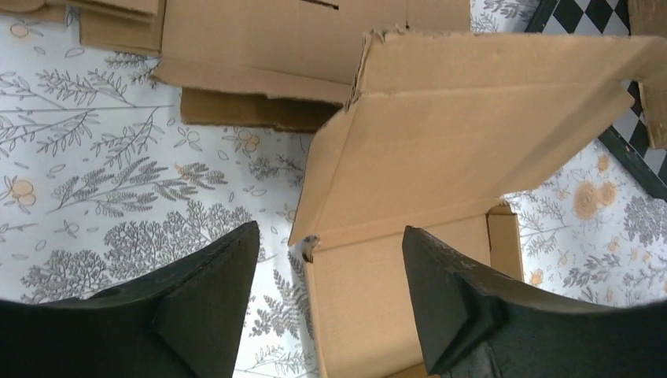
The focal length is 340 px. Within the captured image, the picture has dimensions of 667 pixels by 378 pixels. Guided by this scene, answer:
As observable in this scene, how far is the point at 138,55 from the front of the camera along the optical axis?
0.756ft

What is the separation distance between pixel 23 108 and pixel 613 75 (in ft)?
1.204

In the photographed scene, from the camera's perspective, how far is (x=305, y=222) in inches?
8.76

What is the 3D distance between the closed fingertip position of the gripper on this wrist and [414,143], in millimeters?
81

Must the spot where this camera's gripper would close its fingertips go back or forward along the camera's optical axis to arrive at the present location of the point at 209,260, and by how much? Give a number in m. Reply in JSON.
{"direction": "back", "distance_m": 0.049}

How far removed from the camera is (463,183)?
0.268 m

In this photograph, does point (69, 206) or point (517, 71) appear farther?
point (69, 206)

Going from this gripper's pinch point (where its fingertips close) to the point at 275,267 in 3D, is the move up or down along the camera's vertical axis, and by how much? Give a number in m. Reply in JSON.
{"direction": "down", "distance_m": 0.041}

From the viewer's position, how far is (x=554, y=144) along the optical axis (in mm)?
262

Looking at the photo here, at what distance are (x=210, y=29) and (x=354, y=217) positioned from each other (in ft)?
0.533

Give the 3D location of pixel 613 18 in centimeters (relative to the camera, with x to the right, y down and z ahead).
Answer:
(31.6, -19.8, 38.1)

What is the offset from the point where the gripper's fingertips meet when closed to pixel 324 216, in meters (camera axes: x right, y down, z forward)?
(-0.005, -0.002, 0.082)

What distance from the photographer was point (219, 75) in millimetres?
197

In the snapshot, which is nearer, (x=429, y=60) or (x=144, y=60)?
(x=429, y=60)

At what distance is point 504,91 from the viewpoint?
18.4cm

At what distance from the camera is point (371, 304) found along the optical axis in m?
0.300

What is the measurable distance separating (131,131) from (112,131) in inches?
0.46

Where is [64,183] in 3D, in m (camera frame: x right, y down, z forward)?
(-0.176, -0.006, 0.218)

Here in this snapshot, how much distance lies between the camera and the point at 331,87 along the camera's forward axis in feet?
0.751

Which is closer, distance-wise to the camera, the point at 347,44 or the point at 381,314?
the point at 347,44

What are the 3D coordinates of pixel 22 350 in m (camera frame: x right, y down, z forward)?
(-0.040, 0.020, 0.043)

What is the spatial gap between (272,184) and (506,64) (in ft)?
0.581

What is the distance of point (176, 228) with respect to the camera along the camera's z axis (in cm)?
24.2

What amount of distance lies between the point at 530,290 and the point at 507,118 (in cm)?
15.7

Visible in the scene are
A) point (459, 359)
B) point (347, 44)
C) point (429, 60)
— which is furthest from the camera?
point (347, 44)

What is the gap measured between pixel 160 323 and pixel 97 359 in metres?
0.015

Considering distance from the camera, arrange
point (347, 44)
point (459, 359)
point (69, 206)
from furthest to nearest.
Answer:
point (347, 44) > point (69, 206) > point (459, 359)
